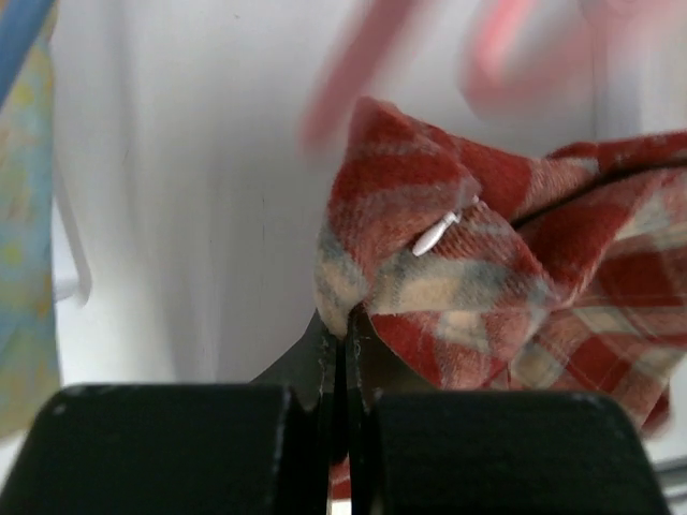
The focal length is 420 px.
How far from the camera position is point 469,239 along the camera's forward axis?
133mm

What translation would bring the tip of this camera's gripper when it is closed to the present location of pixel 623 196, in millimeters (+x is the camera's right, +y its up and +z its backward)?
(110, 42, -13)

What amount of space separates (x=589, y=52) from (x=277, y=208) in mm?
336

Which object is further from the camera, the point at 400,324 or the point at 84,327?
the point at 84,327

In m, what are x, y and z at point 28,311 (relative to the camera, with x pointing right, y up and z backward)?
(-0.110, -0.018, -0.142)

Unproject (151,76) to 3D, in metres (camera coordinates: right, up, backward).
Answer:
(-0.162, 0.151, -0.343)

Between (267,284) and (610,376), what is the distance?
0.859 feet

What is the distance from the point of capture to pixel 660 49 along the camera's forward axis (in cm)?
41.3

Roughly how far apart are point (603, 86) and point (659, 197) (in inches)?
11.40

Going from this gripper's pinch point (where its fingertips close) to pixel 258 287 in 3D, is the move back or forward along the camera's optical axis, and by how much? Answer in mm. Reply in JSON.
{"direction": "forward", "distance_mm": 219}

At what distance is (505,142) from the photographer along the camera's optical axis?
1.291 ft

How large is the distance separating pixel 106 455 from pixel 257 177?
1.138 feet

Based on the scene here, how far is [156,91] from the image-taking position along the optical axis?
34.4 cm

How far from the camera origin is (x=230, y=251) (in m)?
0.36

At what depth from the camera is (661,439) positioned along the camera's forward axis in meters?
0.45

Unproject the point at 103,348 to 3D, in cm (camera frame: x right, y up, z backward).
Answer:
(-20.9, -7.7, -35.5)

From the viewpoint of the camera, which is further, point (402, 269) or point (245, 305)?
point (245, 305)

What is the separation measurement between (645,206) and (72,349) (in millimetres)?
410

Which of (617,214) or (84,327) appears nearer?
(617,214)

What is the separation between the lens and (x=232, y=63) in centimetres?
35.1

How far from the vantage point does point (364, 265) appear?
11.6cm

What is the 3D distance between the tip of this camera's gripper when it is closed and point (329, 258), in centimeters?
4.1

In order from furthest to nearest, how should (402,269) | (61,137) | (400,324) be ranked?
(61,137) → (400,324) → (402,269)

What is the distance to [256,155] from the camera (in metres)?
0.36

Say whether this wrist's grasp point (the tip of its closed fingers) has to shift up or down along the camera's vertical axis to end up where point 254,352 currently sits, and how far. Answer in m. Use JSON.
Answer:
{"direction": "down", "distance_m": 0.066}

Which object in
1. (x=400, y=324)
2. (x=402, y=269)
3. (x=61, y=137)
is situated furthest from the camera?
(x=61, y=137)

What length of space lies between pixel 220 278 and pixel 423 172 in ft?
0.91
